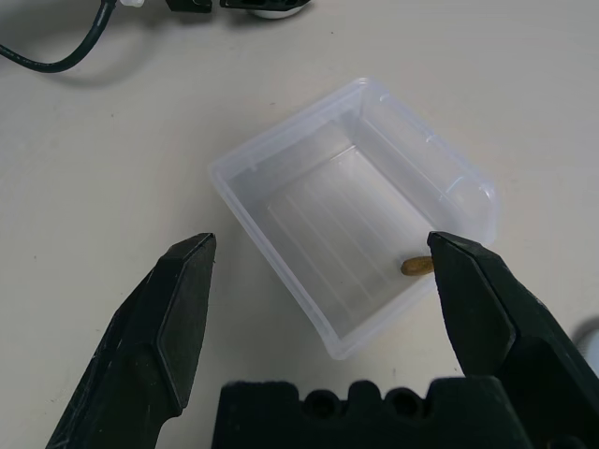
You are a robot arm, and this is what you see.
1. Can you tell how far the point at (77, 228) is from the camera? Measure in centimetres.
Approximately 23.0 centimetres.
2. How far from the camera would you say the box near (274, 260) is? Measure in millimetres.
Around 200 millimetres.
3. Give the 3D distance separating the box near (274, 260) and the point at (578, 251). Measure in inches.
About 6.9 inches, straight-line.
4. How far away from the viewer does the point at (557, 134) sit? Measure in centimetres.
The depth is 25.1 centimetres.
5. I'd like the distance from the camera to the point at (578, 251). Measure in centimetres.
Approximately 20.9 centimetres.
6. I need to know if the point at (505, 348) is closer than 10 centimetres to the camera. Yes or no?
Yes.
